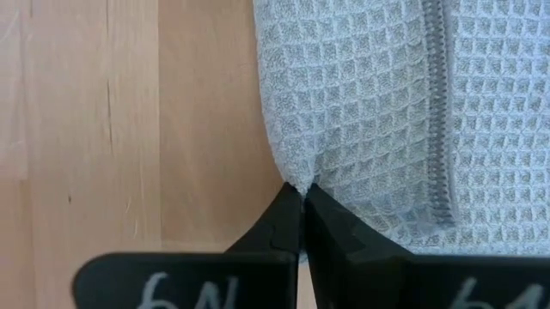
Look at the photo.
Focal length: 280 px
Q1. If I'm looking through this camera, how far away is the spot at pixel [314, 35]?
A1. 0.101 meters.

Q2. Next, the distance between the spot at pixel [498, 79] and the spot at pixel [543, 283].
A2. 0.105 meters.

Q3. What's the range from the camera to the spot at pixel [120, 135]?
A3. 0.102 meters.

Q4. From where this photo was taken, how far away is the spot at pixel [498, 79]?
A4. 0.109 meters.

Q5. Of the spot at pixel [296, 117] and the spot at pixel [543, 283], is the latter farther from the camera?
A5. Nope.

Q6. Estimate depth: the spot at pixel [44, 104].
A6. 0.098 meters.

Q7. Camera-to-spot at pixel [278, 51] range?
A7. 0.099 meters.

